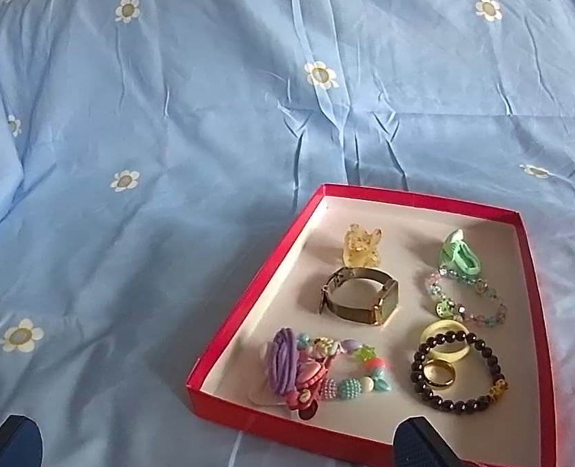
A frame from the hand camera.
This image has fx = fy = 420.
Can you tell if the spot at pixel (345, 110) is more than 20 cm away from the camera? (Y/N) Y
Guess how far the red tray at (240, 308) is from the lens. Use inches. 11.1
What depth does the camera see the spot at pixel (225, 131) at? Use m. 0.594
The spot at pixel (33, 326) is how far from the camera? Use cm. 35.4
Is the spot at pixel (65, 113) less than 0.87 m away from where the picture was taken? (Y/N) Y
